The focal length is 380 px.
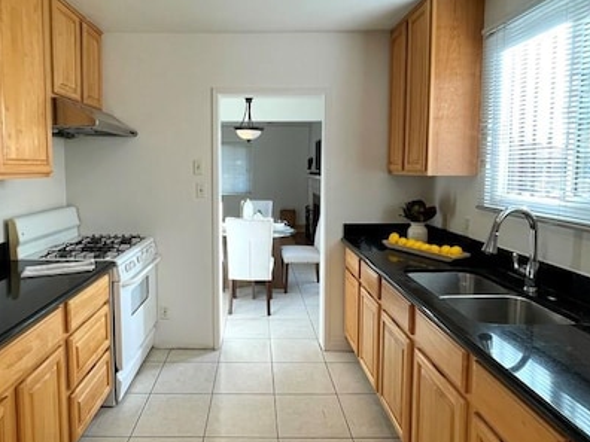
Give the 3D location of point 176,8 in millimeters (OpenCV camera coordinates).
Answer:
(-763, -1361, 2216)

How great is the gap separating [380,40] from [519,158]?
1394 millimetres

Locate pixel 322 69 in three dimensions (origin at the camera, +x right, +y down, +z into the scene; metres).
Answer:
(0.19, -1.17, 2.80)

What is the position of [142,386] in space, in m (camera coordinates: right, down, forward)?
(-1.04, 1.09, 2.51)

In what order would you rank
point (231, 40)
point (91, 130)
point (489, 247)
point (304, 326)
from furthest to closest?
point (304, 326)
point (231, 40)
point (91, 130)
point (489, 247)

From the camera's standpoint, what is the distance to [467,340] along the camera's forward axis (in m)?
1.31

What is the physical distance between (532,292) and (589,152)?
0.63 meters

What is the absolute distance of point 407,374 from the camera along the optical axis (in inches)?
74.0

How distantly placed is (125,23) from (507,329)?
279cm

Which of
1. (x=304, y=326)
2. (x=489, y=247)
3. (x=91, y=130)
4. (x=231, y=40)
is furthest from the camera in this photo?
(x=304, y=326)

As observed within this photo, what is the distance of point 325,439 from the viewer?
7.04ft

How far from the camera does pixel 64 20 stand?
82.0 inches

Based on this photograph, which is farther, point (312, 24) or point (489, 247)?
point (312, 24)

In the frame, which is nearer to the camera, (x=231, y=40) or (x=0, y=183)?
(x=0, y=183)

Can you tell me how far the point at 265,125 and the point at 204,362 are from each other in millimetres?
5489

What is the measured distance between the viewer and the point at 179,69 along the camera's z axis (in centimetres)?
269

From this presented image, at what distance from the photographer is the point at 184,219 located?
9.42ft

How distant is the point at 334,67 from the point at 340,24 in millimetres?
310

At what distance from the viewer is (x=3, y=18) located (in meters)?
1.55

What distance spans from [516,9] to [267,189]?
19.6ft

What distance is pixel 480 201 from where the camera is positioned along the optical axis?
2398mm

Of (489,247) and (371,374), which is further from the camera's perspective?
(371,374)

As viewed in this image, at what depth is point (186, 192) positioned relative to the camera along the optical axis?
9.31ft
